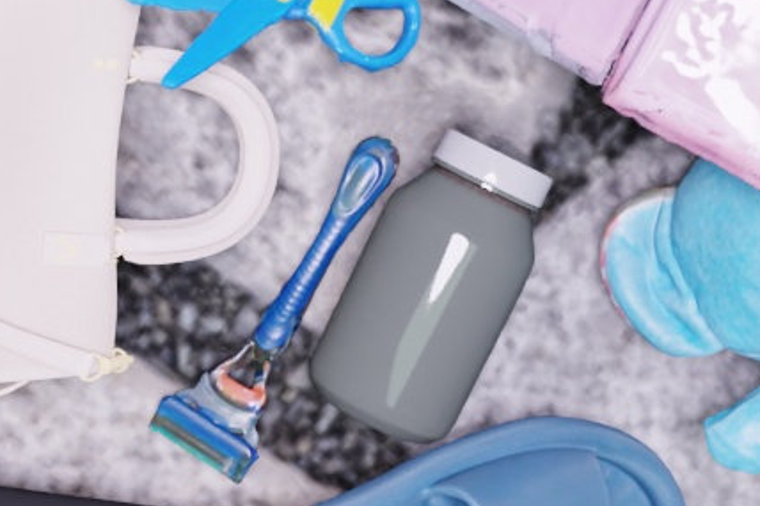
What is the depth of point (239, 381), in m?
0.61
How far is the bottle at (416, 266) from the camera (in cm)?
60.0
